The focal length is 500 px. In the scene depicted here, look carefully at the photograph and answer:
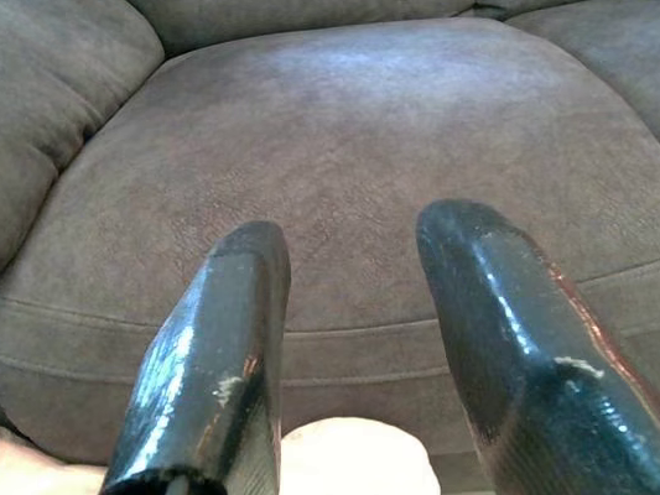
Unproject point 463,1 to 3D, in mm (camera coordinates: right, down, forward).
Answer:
(180, -333, 676)

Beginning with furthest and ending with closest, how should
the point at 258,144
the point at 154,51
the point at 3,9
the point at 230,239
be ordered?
the point at 154,51 → the point at 3,9 → the point at 258,144 → the point at 230,239

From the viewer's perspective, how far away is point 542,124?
366 millimetres

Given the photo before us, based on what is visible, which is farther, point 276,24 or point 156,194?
point 276,24

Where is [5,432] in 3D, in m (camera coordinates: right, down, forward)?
(-0.243, 0.138, 0.353)

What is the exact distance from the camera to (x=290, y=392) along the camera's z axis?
321mm

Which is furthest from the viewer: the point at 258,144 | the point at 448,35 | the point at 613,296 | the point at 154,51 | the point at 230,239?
the point at 154,51

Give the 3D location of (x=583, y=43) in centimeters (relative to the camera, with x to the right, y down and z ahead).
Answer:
(25.9, -20.9, 51.9)

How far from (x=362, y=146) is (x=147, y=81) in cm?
32.4

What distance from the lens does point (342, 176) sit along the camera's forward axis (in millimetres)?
334

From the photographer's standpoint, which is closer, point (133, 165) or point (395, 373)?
point (395, 373)

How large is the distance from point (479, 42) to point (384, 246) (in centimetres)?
29.9

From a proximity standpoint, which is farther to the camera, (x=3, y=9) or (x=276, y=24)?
(x=276, y=24)

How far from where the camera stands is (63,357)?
304mm

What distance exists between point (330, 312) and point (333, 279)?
2.1cm

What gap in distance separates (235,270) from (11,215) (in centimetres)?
30.8

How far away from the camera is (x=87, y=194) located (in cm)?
34.6

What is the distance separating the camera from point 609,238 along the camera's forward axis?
31.6cm

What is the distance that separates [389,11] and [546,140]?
0.390 metres

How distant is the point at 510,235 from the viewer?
7.5 centimetres

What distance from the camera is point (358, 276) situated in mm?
307

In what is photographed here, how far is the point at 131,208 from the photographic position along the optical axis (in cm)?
33.2

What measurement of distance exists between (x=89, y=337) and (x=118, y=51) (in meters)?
0.364
